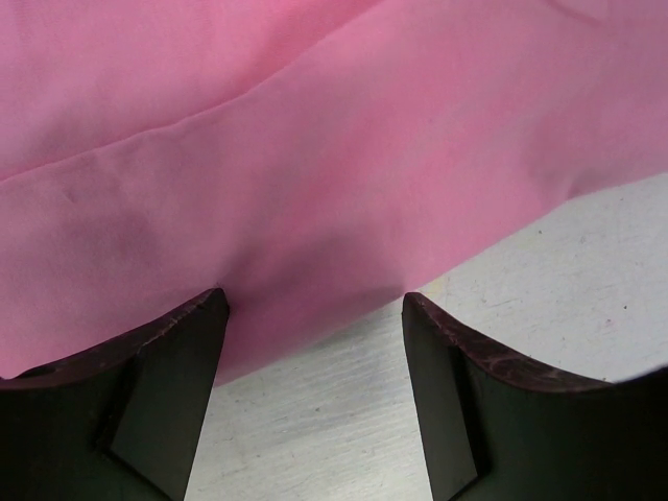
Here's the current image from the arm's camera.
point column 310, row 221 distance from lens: 147 millimeters
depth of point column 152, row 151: 130 millimeters
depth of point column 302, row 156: 140 millimeters
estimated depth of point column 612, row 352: 206 millimeters
